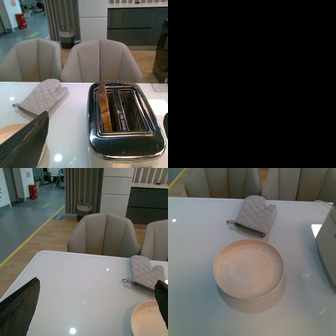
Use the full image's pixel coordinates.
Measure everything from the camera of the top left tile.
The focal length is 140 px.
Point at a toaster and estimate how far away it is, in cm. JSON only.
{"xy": [125, 139], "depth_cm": 26.1}
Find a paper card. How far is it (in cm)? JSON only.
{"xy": [166, 87], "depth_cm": 72.8}
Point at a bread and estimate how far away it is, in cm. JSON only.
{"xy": [104, 106], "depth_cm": 29.4}
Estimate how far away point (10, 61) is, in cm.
93.8
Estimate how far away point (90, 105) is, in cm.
34.6
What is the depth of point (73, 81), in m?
0.866
